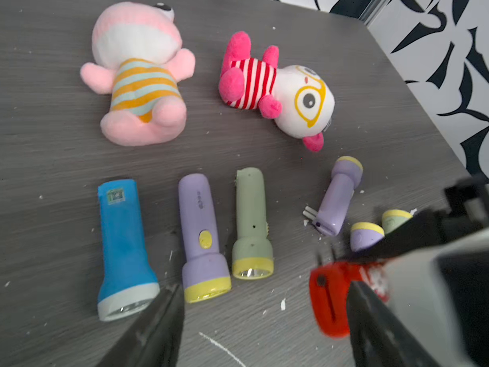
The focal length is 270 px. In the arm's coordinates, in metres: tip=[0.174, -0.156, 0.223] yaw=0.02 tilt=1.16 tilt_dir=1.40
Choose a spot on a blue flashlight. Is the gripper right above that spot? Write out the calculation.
Blue flashlight: pixel (123, 244)
Spot straight below the gripper: (171, 338)
Gap right in the image ≈ -0.059 m
Gap up in the image ≈ 0.063 m
Image right, in the arm's axes = (cos(yaw), sin(yaw)) = (cos(0.02), sin(0.02)) = (1.000, 0.020)
Image up, in the arm's axes = (-sin(yaw), cos(yaw)) = (-0.020, 1.000)
Move = gap right * image right + gap up * image up = -0.059 * (1.000, 0.020) + 0.063 * (-0.020, 1.000) = (-0.060, 0.062) m
New position = tip + move = (0.174, -0.156) + (-0.060, 0.062) = (0.114, -0.094) m
Length of the move = sqrt((-0.060)^2 + 0.062^2) = 0.086 m
Lined up (within 0.02 m)? 0.086 >= 0.02, so no
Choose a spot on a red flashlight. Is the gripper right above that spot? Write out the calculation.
Red flashlight: pixel (328, 302)
Spot straight below the gripper: (171, 338)
Gap right in the image ≈ 0.065 m
Gap up in the image ≈ 0.010 m
Image right, in the arm's axes = (cos(yaw), sin(yaw)) = (cos(0.02), sin(0.02)) = (1.000, 0.020)
Image up, in the arm's axes = (-sin(yaw), cos(yaw)) = (-0.020, 1.000)
Move = gap right * image right + gap up * image up = 0.065 * (1.000, 0.020) + 0.010 * (-0.020, 1.000) = (0.065, 0.011) m
New position = tip + move = (0.174, -0.156) + (0.065, 0.011) = (0.239, -0.145) m
Length of the move = sqrt(0.065^2 + 0.011^2) = 0.066 m
Lined up (within 0.02 m)? 0.066 >= 0.02, so no
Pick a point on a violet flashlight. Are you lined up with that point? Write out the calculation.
Violet flashlight: pixel (199, 236)
Spot straight below the gripper: (171, 338)
Gap right in the image ≈ 0.007 m
Gap up in the image ≈ 0.078 m
Image right, in the arm's axes = (cos(yaw), sin(yaw)) = (cos(0.02), sin(0.02)) = (1.000, 0.020)
Image up, in the arm's axes = (-sin(yaw), cos(yaw)) = (-0.020, 1.000)
Move = gap right * image right + gap up * image up = 0.007 * (1.000, 0.020) + 0.078 * (-0.020, 1.000) = (0.005, 0.078) m
New position = tip + move = (0.174, -0.156) + (0.005, 0.078) = (0.179, -0.078) m
Length of the move = sqrt(0.005^2 + 0.078^2) = 0.078 m
Lined up (within 0.02 m)? 0.078 >= 0.02, so no
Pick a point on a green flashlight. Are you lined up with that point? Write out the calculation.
Green flashlight: pixel (252, 224)
Spot straight below the gripper: (171, 338)
Gap right in the image ≈ 0.066 m
Gap up in the image ≈ 0.101 m
Image right, in the arm's axes = (cos(yaw), sin(yaw)) = (cos(0.02), sin(0.02)) = (1.000, 0.020)
Image up, in the arm's axes = (-sin(yaw), cos(yaw)) = (-0.020, 1.000)
Move = gap right * image right + gap up * image up = 0.066 * (1.000, 0.020) + 0.101 * (-0.020, 1.000) = (0.064, 0.102) m
New position = tip + move = (0.174, -0.156) + (0.064, 0.102) = (0.238, -0.054) m
Length of the move = sqrt(0.064^2 + 0.102^2) = 0.120 m
Lined up (within 0.02 m)? 0.120 >= 0.02, so no
